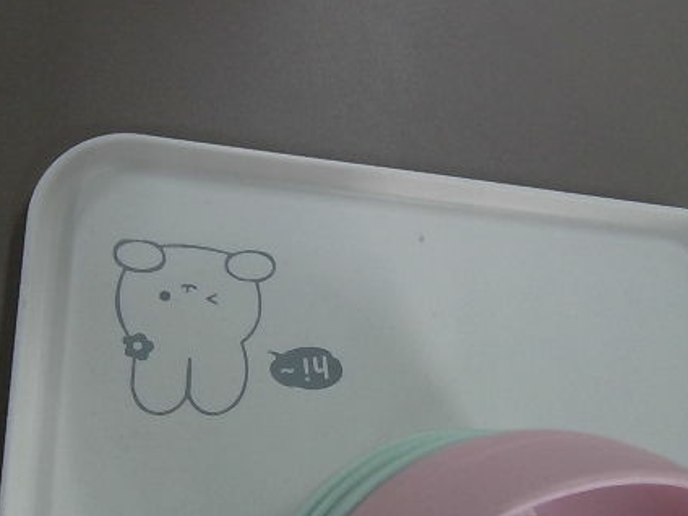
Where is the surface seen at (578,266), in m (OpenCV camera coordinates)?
(0.102, 0.004, 0.332)

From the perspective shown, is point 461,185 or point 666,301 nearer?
point 461,185

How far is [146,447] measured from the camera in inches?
10.26

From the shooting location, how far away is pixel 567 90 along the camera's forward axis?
0.349m

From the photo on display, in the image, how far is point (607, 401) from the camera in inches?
12.76

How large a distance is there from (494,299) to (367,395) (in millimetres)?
69

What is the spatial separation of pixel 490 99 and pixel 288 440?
0.560 feet

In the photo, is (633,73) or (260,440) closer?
(260,440)

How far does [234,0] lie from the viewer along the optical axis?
0.305 meters

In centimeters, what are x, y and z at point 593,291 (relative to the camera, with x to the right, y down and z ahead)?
(10.8, 1.5, 33.2)

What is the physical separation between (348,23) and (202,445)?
0.593 ft

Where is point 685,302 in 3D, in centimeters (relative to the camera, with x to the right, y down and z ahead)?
(15.5, 2.0, 34.7)

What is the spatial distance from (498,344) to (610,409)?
2.32 inches

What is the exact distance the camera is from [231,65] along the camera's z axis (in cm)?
29.9

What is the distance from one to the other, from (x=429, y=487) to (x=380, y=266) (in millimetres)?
114

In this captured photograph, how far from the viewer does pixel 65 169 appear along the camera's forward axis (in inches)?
10.46

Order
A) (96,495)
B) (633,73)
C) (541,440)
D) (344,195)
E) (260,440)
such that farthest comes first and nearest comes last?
(633,73) > (344,195) > (260,440) > (96,495) > (541,440)

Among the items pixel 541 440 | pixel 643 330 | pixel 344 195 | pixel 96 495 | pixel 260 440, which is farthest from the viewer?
pixel 643 330

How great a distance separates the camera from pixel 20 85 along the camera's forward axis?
27.2 cm

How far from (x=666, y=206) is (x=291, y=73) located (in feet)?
0.585

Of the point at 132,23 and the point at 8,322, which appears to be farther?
the point at 132,23

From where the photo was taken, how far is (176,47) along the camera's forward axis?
0.294m

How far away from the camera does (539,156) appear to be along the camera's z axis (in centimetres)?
33.8
